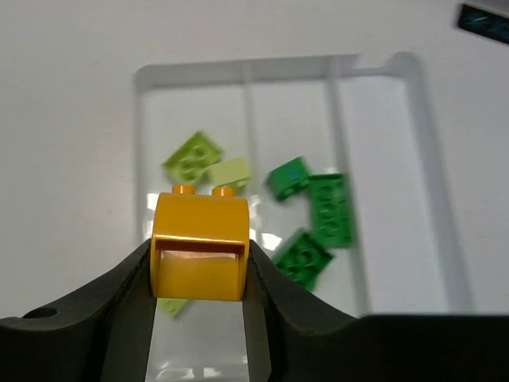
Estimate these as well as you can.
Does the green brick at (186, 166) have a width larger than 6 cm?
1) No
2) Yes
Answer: 1)
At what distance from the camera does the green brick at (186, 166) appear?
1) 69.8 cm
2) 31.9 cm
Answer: 2)
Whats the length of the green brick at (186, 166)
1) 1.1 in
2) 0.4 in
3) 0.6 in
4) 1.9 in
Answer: 4)
